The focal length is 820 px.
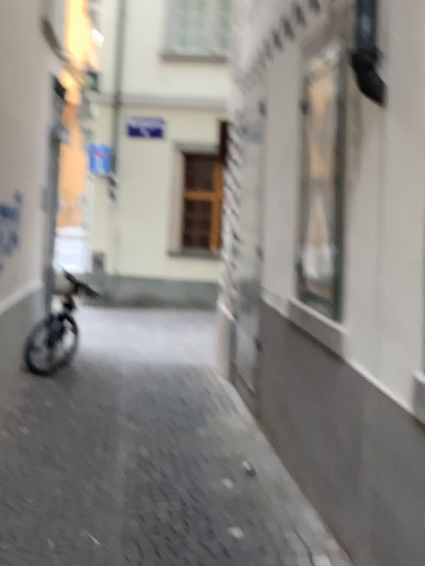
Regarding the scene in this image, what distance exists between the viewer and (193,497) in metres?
4.72

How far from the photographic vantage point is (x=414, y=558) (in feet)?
10.1

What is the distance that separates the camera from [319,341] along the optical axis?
181 inches

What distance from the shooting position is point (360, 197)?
3.88 metres

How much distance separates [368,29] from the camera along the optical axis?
3469 mm

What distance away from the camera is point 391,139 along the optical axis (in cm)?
337

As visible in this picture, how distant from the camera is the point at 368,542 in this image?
3645 mm

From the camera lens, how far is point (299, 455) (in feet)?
16.3
